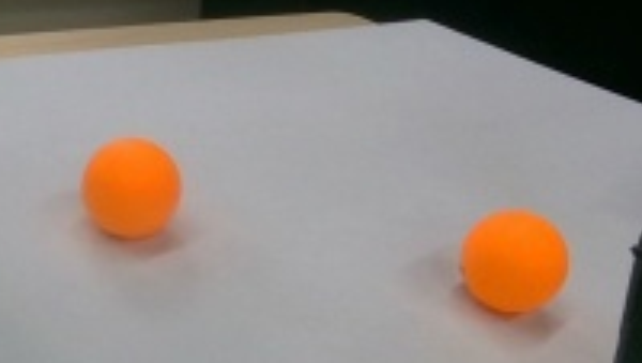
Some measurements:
So how far away from us is point 624,40 in this picture? 93.2 centimeters.
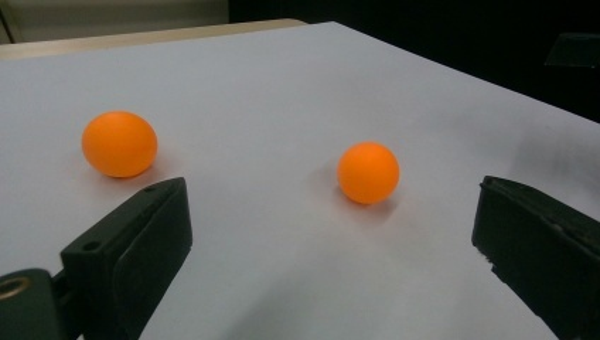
So how far away from us is point 409,197 in this picture? 22.1 centimeters.
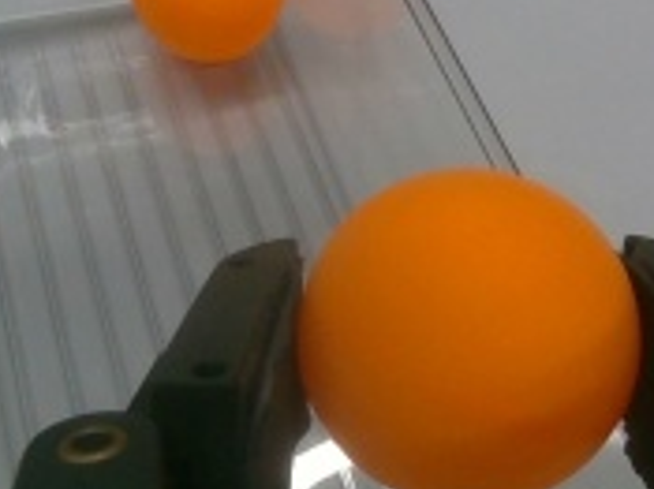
So how far away from us is point 644,5 in this picture? 26.8 centimeters.
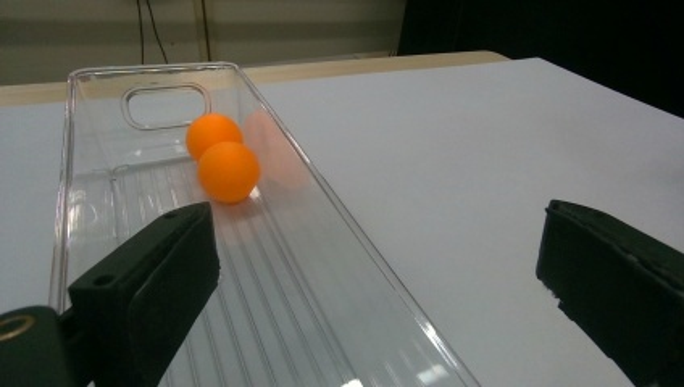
So how far away from us is point 657,282 in this picture? 5.6 centimeters.
